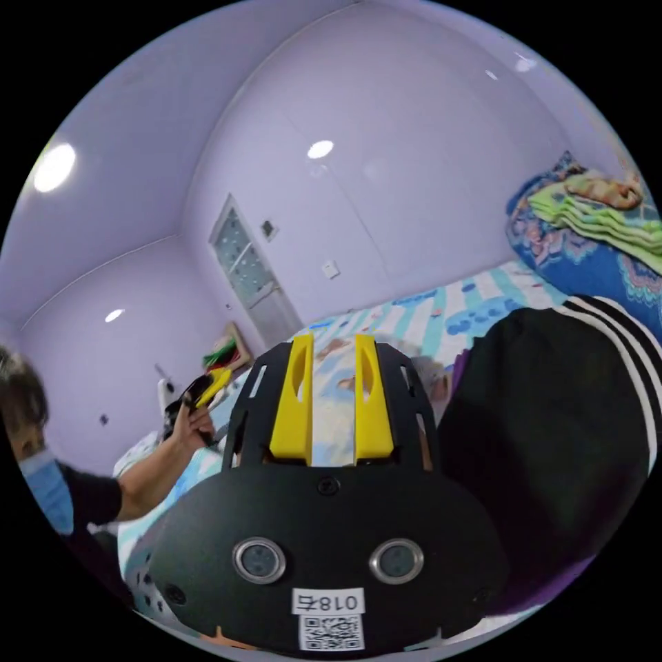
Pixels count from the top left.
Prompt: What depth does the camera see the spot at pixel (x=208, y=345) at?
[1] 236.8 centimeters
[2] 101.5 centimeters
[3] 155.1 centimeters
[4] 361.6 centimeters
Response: [1] 236.8 centimeters

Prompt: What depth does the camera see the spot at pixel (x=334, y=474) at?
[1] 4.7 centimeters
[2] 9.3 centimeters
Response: [1] 4.7 centimeters

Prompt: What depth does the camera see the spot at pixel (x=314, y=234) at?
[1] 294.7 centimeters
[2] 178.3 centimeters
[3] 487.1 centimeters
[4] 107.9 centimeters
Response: [4] 107.9 centimeters

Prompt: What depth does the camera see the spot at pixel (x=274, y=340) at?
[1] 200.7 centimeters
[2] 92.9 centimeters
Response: [1] 200.7 centimeters

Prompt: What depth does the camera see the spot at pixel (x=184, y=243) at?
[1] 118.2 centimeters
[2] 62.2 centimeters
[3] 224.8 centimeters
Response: [3] 224.8 centimeters

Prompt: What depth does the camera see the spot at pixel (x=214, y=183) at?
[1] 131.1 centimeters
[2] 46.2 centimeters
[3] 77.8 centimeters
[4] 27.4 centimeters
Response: [1] 131.1 centimeters

